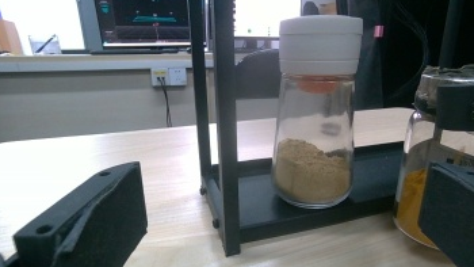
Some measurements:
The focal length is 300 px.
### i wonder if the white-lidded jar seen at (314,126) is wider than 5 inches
No

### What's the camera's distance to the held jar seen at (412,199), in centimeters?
Around 19.5 centimeters

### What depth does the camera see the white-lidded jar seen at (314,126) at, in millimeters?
Around 208 millimeters

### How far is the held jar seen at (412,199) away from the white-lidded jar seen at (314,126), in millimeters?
Around 81 millimeters

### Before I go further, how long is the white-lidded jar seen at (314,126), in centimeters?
Around 13.5 centimeters

